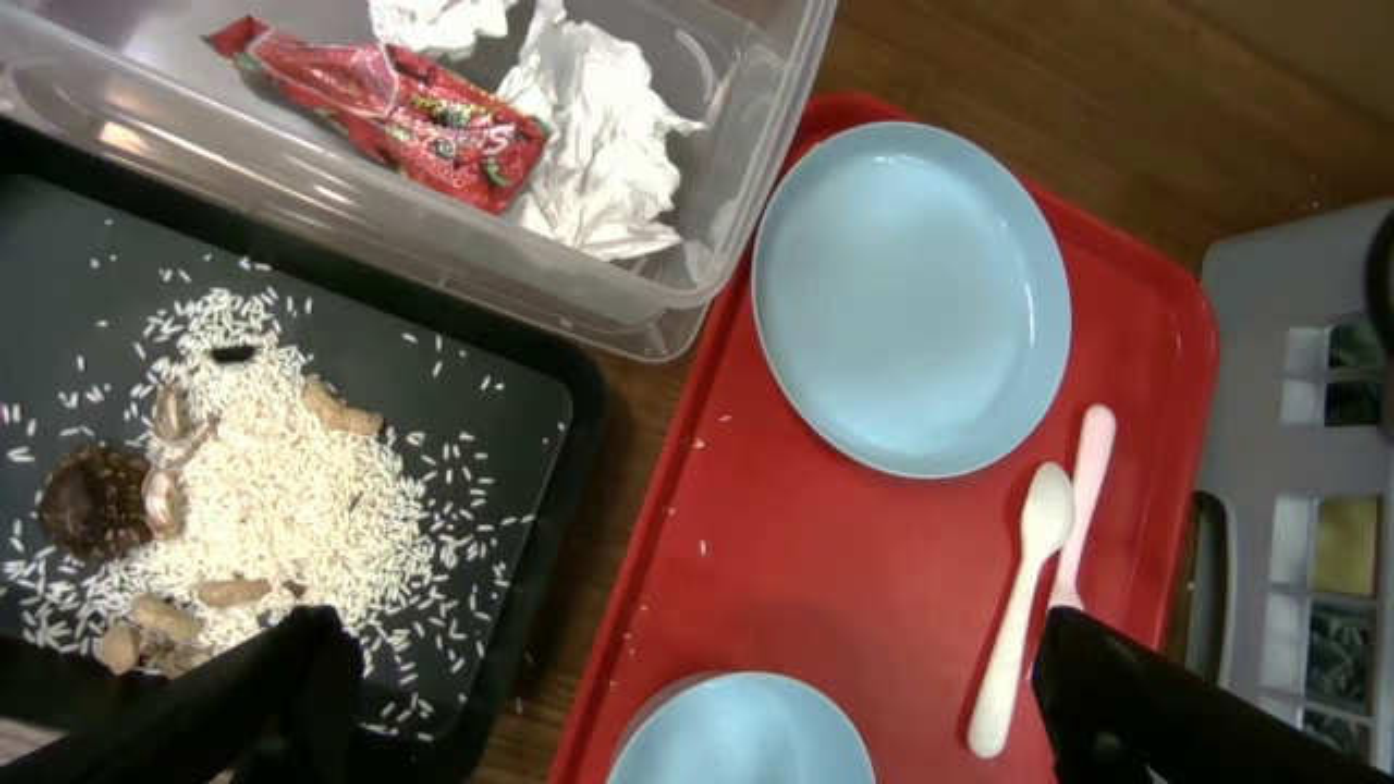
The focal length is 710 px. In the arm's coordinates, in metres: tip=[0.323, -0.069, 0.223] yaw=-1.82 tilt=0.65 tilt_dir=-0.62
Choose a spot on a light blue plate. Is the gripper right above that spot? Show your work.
Light blue plate: pixel (911, 290)
Spot straight below the gripper: (557, 541)
Error right in the picture ≈ 0.182 m
Error up in the picture ≈ 0.131 m
Picture right, in the arm's axes = (cos(yaw), sin(yaw)) = (cos(-1.82), sin(-1.82)) = (-0.247, -0.969)
Picture up, in the arm's axes = (-sin(yaw), cos(yaw)) = (0.969, -0.247)
Move = error right · picture right + error up · picture up = 0.182 · (-0.247, -0.969) + 0.131 · (0.969, -0.247) = (0.082, -0.209) m
Goal = tip + move = (0.323, -0.069) + (0.082, -0.209) = (0.405, -0.278) m
Length of the move = √(0.082² + (-0.209)²) = 0.225 m
Lined up (within 0.02 m)? 0.225 ≥ 0.02, so no
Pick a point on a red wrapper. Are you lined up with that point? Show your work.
Red wrapper: pixel (419, 118)
Spot straight below the gripper: (557, 541)
Error right in the picture ≈ -0.067 m
Error up in the picture ≈ 0.178 m
Picture right, in the arm's axes = (cos(yaw), sin(yaw)) = (cos(-1.82), sin(-1.82)) = (-0.247, -0.969)
Picture up, in the arm's axes = (-sin(yaw), cos(yaw)) = (0.969, -0.247)
Move = error right · picture right + error up · picture up = -0.067 · (-0.247, -0.969) + 0.178 · (0.969, -0.247) = (0.189, 0.021) m
Goal = tip + move = (0.323, -0.069) + (0.189, 0.021) = (0.512, -0.048) m
Length of the move = √(0.189² + 0.021²) = 0.190 m
Lined up (within 0.02 m)? 0.190 ≥ 0.02, so no
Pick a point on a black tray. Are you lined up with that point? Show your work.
Black tray: pixel (66, 188)
Spot straight below the gripper: (557, 541)
Error right in the picture ≈ -0.199 m
Error up in the picture ≈ 0.137 m
Picture right, in the arm's axes = (cos(yaw), sin(yaw)) = (cos(-1.82), sin(-1.82)) = (-0.247, -0.969)
Picture up, in the arm's axes = (-sin(yaw), cos(yaw)) = (0.969, -0.247)
Move = error right · picture right + error up · picture up = -0.199 · (-0.247, -0.969) + 0.137 · (0.969, -0.247) = (0.182, 0.159) m
Goal = tip + move = (0.323, -0.069) + (0.182, 0.159) = (0.505, 0.090) m
Length of the move = √(0.182² + 0.159²) = 0.242 m
Lined up (within 0.02 m)? 0.242 ≥ 0.02, so no
